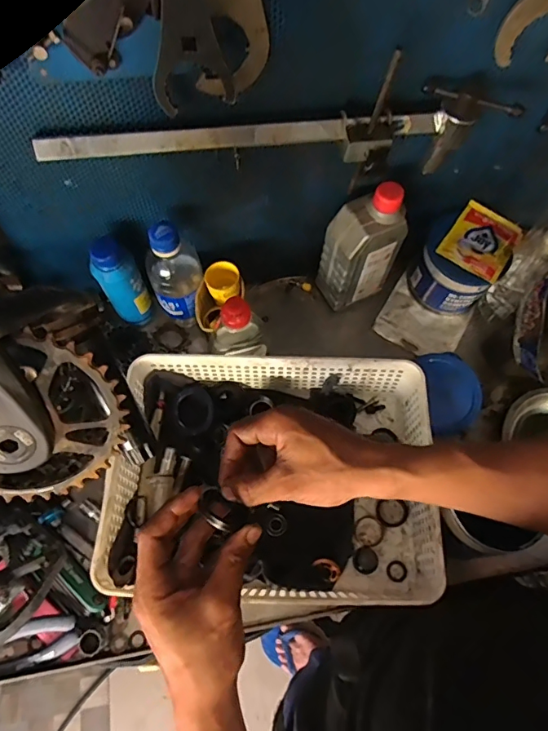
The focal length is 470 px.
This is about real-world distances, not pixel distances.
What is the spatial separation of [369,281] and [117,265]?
1.017 feet

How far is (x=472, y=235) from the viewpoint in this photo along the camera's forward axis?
1.906ft

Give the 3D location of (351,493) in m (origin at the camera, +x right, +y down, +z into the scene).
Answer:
(0.059, 0.098, 0.359)

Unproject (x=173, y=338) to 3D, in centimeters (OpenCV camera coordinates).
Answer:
(-13.4, -3.6, 62.4)

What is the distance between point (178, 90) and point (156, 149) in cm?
5.1

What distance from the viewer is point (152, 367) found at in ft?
1.778

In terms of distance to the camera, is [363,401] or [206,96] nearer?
[206,96]

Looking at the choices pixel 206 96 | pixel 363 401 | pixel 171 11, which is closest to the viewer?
pixel 171 11

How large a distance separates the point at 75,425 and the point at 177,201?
0.286 metres

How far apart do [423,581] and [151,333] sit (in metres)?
0.435

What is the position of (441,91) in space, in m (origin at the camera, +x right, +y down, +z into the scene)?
(0.153, -0.251, 0.429)

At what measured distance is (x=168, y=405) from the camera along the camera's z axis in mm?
572

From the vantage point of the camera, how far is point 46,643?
473 mm

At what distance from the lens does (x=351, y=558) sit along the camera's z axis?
1.665 ft

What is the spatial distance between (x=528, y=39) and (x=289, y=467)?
0.422 meters

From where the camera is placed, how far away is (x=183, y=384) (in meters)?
0.567

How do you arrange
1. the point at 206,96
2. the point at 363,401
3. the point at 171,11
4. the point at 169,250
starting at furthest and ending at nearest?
the point at 363,401
the point at 169,250
the point at 206,96
the point at 171,11

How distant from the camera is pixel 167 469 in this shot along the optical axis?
53.4 cm

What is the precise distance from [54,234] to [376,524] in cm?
48.2

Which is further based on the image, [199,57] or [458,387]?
[458,387]

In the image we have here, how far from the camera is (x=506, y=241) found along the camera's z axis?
584 millimetres

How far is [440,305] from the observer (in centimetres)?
62.6

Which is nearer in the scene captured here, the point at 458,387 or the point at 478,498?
the point at 478,498
